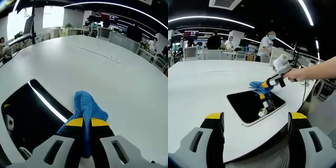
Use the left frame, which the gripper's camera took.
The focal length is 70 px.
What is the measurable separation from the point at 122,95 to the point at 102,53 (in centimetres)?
32.7

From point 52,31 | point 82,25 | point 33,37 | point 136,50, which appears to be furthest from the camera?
point 82,25

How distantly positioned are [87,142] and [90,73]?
0.207 m

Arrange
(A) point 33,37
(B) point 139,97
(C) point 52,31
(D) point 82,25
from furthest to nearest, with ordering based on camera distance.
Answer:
(D) point 82,25 > (C) point 52,31 > (A) point 33,37 > (B) point 139,97

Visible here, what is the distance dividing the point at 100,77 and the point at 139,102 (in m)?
0.155

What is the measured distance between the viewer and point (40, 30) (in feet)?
9.512

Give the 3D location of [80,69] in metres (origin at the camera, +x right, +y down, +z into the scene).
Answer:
(-0.012, -0.053, 0.260)

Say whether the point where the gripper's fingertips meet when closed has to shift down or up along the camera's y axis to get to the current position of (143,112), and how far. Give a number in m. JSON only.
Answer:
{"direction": "down", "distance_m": 0.025}

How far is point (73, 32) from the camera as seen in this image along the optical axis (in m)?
3.128

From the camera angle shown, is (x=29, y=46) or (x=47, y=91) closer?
(x=47, y=91)

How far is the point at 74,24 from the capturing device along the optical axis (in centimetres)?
397.1

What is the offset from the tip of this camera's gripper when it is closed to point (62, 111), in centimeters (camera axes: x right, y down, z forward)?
(-5.3, -0.1, 1.1)

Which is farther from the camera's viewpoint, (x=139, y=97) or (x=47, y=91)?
(x=139, y=97)

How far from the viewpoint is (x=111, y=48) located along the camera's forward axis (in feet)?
1.861

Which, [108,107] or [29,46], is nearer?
[108,107]

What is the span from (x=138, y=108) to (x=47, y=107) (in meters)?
0.239

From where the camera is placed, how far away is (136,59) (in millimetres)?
503

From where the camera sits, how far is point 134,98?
0.189 metres

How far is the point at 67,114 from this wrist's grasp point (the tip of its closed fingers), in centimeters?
4.2

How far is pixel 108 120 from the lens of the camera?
138mm

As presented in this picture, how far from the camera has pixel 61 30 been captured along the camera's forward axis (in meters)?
3.335

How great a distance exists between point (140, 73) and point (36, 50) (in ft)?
2.225

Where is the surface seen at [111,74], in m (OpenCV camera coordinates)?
(0.103, -0.036, 0.262)

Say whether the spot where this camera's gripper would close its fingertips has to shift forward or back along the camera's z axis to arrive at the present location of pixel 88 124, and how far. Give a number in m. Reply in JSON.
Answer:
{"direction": "back", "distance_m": 0.038}

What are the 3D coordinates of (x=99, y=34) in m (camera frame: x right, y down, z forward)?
(0.436, -1.343, 1.642)

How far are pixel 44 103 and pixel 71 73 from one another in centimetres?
12.9

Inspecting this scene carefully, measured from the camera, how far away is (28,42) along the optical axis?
189.2 cm
